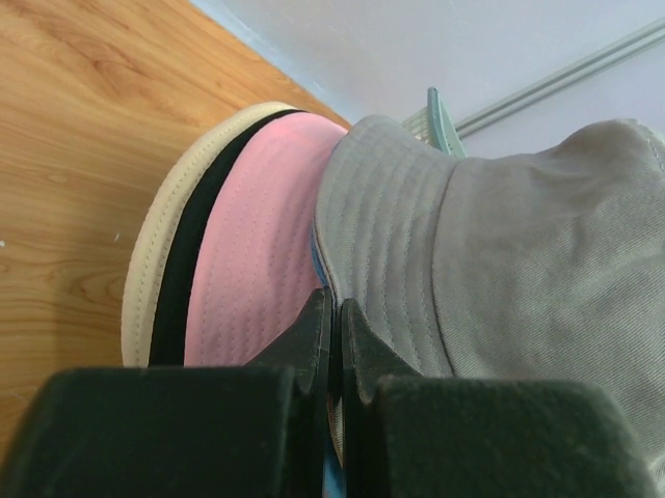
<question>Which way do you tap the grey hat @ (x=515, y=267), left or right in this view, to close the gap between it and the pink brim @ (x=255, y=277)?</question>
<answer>left</answer>
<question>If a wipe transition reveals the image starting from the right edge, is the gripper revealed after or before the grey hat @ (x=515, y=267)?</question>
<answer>after</answer>
